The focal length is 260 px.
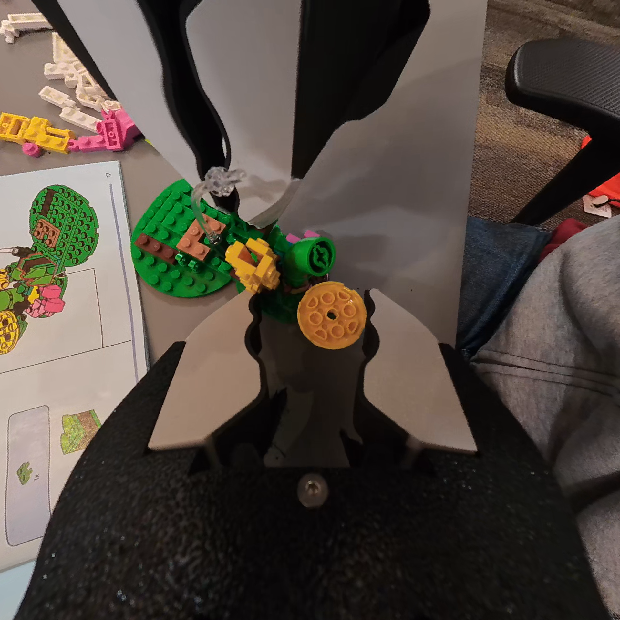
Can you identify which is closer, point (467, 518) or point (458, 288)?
point (467, 518)

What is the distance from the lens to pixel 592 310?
177mm

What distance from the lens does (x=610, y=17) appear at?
4.586ft

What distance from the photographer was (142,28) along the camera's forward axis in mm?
60

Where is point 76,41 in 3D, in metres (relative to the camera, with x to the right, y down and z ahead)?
(-0.062, -0.072, 0.069)

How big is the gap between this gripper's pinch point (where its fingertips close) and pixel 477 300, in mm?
255

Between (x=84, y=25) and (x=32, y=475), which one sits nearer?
(x=84, y=25)

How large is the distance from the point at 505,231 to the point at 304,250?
341 mm

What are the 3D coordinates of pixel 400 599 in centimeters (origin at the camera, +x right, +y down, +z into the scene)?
(1.3, 4.2, 3.8)

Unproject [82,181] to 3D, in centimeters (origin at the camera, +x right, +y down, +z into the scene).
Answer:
(-13.4, -7.5, 15.3)

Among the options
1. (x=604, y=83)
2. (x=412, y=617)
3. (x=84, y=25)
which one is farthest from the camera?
(x=604, y=83)

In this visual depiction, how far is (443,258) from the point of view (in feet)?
0.55

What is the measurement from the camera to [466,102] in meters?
0.20

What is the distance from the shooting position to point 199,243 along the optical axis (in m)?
0.14

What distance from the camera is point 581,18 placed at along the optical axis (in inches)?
54.00

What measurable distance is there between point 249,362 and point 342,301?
0.05 meters

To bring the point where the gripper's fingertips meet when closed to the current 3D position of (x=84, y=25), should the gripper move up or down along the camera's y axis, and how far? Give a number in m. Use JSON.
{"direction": "up", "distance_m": 0.061}

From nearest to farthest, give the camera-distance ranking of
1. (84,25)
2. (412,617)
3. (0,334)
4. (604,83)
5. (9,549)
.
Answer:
(412,617) < (84,25) < (9,549) < (0,334) < (604,83)

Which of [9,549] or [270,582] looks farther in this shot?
[9,549]

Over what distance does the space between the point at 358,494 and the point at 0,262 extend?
8.09 inches

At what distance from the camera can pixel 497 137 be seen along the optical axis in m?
1.16

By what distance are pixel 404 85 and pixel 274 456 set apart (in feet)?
0.88

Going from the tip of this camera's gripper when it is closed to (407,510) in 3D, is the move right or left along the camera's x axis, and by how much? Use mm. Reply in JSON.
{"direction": "right", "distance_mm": 17}

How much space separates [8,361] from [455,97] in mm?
331

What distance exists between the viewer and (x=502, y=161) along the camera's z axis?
113.1 cm

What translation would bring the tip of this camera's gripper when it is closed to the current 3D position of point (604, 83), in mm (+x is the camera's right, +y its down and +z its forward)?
(272, -201, 98)

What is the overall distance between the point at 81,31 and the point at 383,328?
12.1 centimetres
